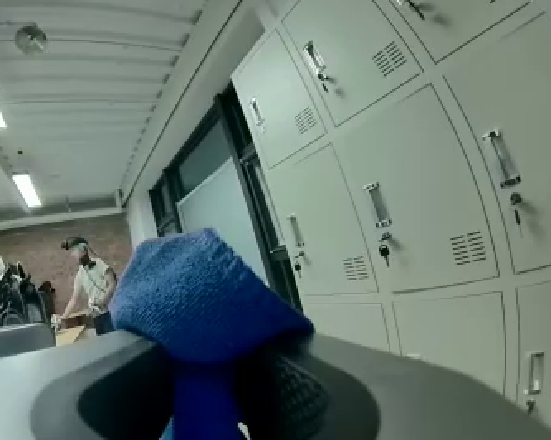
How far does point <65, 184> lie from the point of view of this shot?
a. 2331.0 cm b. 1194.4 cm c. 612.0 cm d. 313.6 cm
d.
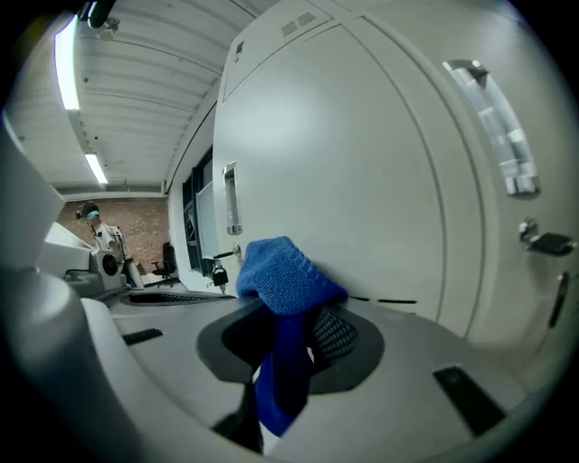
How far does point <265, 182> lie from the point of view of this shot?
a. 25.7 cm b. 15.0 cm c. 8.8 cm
b.
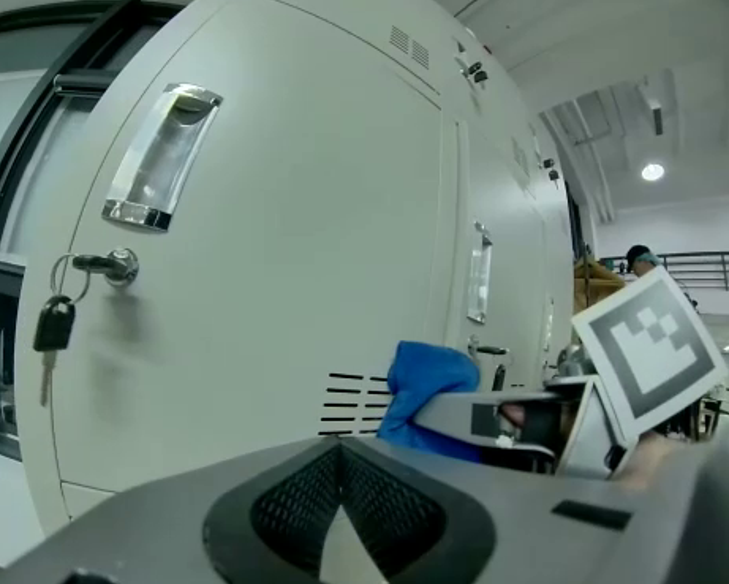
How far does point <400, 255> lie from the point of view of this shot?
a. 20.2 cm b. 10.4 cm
a.
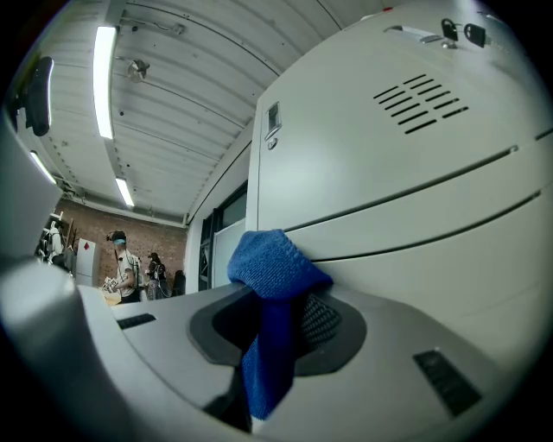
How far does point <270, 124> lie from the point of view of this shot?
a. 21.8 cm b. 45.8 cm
a.
